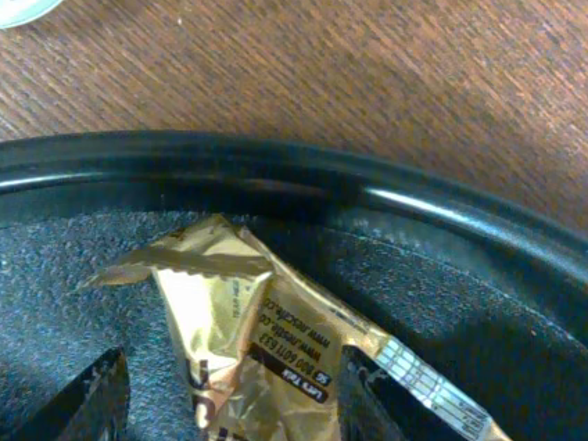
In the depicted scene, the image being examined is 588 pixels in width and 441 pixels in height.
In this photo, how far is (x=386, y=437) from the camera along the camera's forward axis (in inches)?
2.71

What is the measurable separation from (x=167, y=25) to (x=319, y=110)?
41 millimetres

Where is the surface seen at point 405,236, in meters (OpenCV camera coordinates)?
(0.025, 0.004, 0.108)

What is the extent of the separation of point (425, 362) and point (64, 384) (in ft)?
0.290

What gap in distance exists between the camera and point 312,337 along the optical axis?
95 millimetres

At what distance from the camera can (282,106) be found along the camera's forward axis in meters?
0.107

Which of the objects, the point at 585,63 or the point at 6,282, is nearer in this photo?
the point at 6,282

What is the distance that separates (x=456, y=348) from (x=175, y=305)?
0.073 m

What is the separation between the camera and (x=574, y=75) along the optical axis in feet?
0.392

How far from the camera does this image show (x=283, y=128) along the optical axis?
0.353 feet

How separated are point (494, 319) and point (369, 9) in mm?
81

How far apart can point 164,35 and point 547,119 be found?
9.6 cm

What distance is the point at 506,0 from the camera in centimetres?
11.4

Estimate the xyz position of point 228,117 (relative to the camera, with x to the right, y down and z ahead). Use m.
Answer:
(-0.016, -0.024, 0.105)

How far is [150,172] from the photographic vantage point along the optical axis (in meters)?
0.091

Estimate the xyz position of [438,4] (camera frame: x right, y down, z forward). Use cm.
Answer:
(3.4, -5.2, 11.1)

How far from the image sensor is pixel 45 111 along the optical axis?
97 mm

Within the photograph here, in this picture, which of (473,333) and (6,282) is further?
(473,333)

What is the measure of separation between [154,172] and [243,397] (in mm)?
49

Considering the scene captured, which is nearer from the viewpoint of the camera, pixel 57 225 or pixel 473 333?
pixel 57 225

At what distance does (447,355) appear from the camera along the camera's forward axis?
0.386 feet
